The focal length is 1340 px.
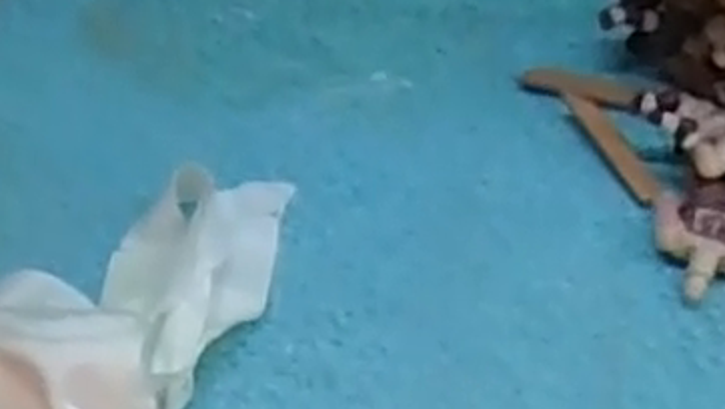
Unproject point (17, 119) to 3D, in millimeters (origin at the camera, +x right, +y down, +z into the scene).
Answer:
(-114, -28, 440)

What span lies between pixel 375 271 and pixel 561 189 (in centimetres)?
6.6

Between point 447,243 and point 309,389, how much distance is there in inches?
2.55

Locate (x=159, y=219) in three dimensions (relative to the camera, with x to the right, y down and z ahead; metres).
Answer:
(-0.061, 0.005, 0.403)

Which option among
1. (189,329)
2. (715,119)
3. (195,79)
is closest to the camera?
(189,329)

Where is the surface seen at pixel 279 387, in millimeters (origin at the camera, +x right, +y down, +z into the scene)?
(-23, 52, 377)

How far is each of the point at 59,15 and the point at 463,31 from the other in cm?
14.1

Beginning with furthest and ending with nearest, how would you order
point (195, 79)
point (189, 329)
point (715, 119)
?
point (195, 79) > point (715, 119) > point (189, 329)

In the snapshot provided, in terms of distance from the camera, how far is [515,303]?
1.299ft

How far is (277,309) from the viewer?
394mm

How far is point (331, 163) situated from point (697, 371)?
0.129m

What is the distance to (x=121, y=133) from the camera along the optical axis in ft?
1.444

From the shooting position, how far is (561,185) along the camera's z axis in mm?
421

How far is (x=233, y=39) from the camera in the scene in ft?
1.524

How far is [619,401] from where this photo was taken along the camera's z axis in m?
0.378

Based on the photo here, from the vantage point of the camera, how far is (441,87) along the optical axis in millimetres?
446

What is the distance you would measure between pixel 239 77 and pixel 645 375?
6.66 inches

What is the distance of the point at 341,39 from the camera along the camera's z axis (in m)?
0.463

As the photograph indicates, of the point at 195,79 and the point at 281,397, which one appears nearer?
the point at 281,397

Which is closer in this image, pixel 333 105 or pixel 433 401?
pixel 433 401

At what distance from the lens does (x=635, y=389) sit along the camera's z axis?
1.245 feet

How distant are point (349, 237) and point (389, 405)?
0.194 feet

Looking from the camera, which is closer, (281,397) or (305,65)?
(281,397)
